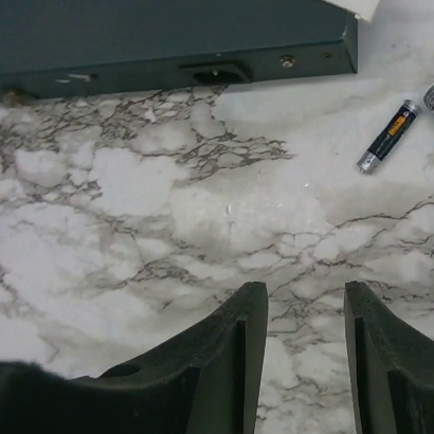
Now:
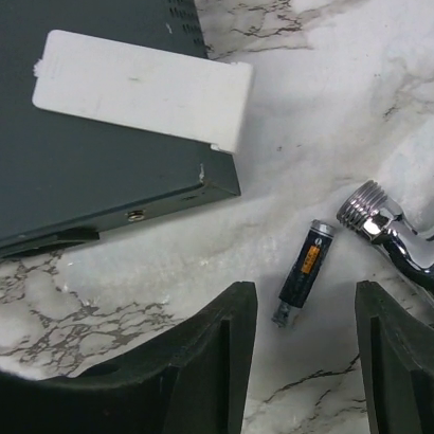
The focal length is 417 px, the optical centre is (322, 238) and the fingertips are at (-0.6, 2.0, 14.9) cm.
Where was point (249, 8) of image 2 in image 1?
out of view
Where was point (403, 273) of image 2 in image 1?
out of view
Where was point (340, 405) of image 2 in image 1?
[390, 241]
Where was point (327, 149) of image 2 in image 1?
[428, 53]
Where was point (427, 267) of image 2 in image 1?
out of view
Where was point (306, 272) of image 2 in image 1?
[391, 134]
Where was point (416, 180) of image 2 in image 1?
out of view
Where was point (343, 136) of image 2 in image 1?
out of view
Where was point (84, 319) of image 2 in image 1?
[225, 141]
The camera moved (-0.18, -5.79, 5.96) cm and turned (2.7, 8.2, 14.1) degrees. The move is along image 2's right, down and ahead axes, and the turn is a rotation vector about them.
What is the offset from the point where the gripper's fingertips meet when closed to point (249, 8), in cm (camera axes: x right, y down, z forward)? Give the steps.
In image 1: out of view, so can't triangulate
Estimated depth ≈ 16.5 cm
Right of the camera = (x − centre x) × depth ÷ focal length = (249 − 322) × 16.5 ÷ 417 = -2.9 cm
Down from the camera = (y − centre y) × depth ÷ focal length = (8 − 238) × 16.5 ÷ 417 = -9.1 cm
From the fingertips = (right, down, depth) − fingertips = (-2.9, -9.1, 16.5) − (-0.6, 2.0, 14.9) = (-2.3, -11.1, 1.6) cm
Between the fingers? no
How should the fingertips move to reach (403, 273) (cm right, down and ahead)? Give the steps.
In image 1: out of view, so can't triangulate
Estimated depth ≈ 14.4 cm
Right of the camera = (x − centre x) × depth ÷ focal length = (403 − 322) × 14.4 ÷ 417 = 2.8 cm
Down from the camera = (y − centre y) × depth ÷ focal length = (273 − 238) × 14.4 ÷ 417 = 1.2 cm
From the fingertips = (right, down, depth) − fingertips = (2.8, 1.2, 14.4) − (-0.6, 2.0, 14.9) = (3.4, -0.8, -0.5) cm
Between the fingers? maybe
